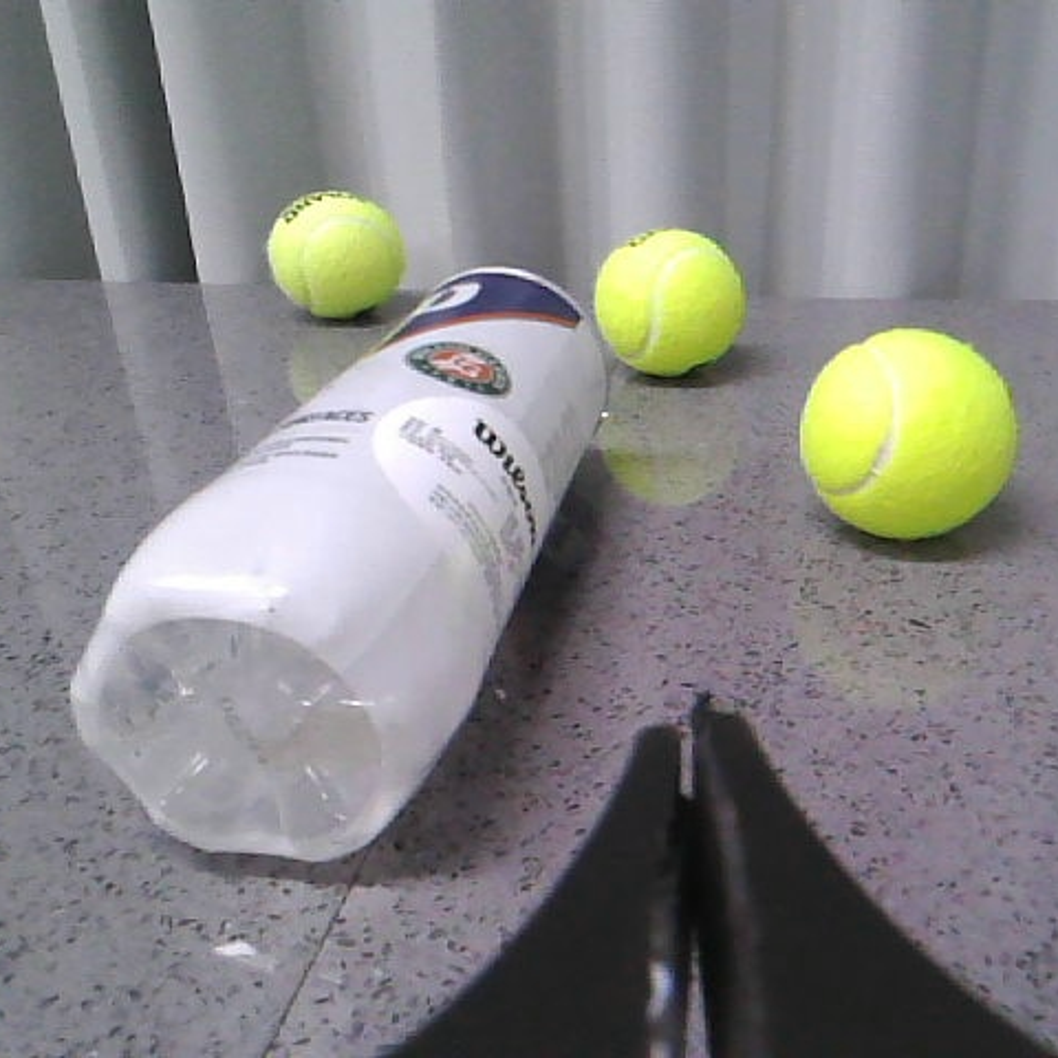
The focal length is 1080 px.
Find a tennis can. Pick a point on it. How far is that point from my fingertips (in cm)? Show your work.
Where the fingertips would meet: at (702, 801), depth ≈ 11.7 cm
Tennis can: at (349, 574), depth ≈ 20.5 cm
Ahead = object depth − fingertip depth = 20.5 − 11.7 = 8.8 cm
Right of the fingertips ≈ -6.4 cm
Down from the fingertips ≈ -1.9 cm
Total distance = √(ahead² + right² + down²) = √(8.8² + (-6.4)² + (-1.9)²) = 11.0 cm
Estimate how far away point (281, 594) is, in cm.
19.4
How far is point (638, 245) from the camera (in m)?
0.484
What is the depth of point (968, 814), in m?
0.235
